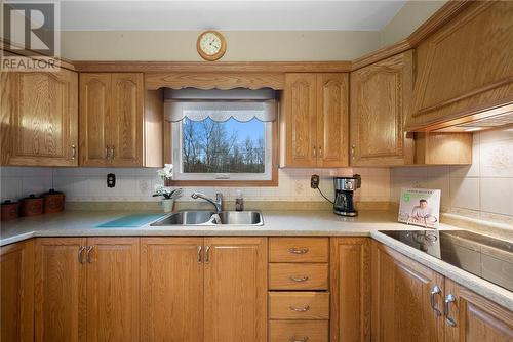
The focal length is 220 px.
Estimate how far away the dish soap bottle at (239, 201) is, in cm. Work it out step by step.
Opposite edges: (239, 190), (239, 211)
True size ≈ 18.9 cm
Apparent size = 211 − 190 = 21 px
Distance from the camera = focal length × true size / apparent size = 220 × 18.9 / 21 = 198.0 cm
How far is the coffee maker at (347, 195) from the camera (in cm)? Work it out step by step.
Opposite edges: (347, 176), (346, 216)
True size ≈ 32.7 cm
Apparent size = √((347 − 346)² + (216 − 176)²) = 40 px
Distance from the camera = focal length × true size / apparent size = 220 × 32.7 / 40 = 179.9 cm
